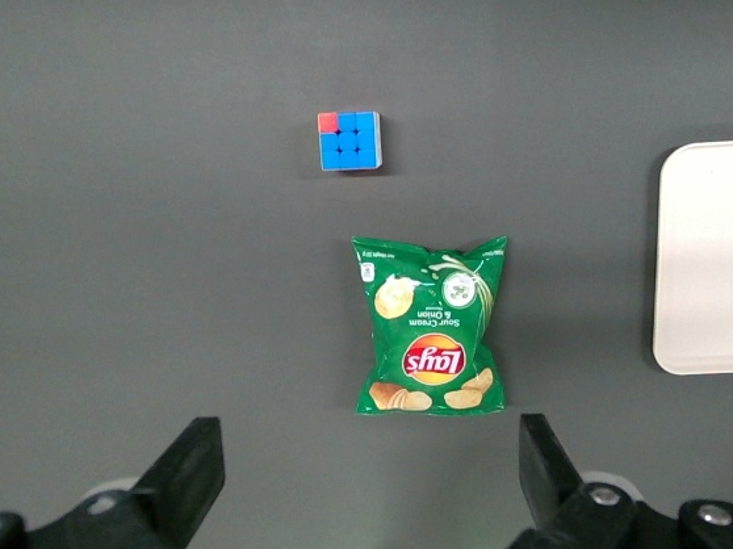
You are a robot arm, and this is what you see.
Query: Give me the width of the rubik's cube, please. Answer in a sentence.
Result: I'd say 5.8 centimetres.
